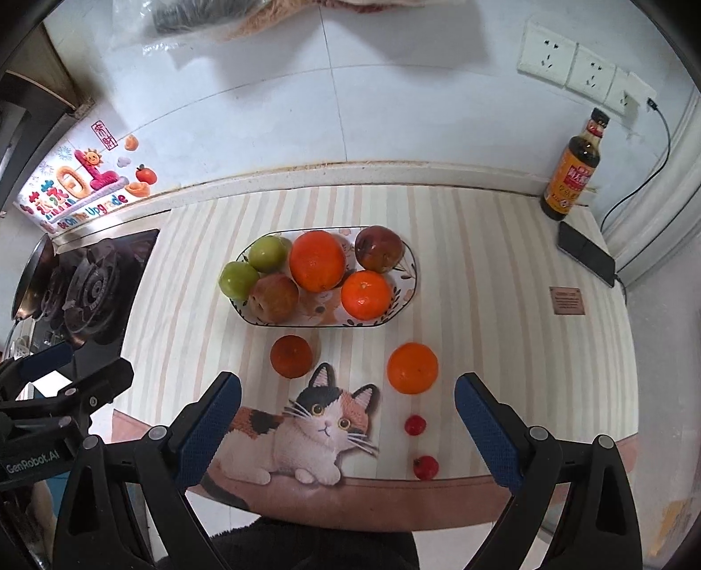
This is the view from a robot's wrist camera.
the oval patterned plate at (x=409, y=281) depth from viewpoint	0.370m
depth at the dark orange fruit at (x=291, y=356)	0.315m
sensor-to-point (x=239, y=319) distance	0.398m
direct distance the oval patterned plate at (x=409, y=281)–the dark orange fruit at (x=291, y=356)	0.183m
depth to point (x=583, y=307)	0.341m
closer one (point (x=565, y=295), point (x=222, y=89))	Point (x=222, y=89)
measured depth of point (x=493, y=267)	0.392m
